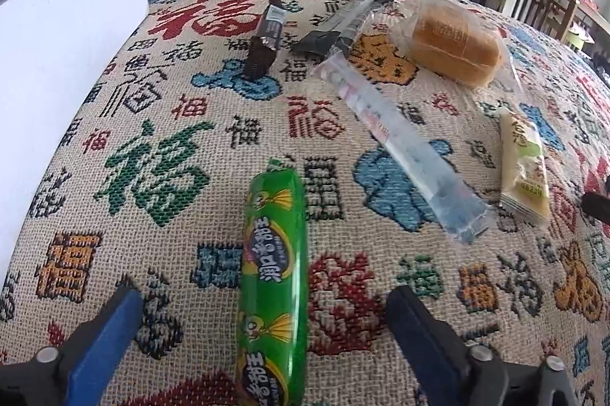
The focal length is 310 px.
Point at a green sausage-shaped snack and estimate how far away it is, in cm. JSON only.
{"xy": [272, 291], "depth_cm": 9.3}
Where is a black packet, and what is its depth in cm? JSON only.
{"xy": [339, 24], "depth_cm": 21.9}
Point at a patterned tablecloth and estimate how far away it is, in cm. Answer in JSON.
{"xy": [158, 170], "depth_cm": 15.0}
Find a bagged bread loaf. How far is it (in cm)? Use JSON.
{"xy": [450, 43], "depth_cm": 17.2}
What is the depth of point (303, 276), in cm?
9.9
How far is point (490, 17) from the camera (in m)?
0.348
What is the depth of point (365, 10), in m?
0.244
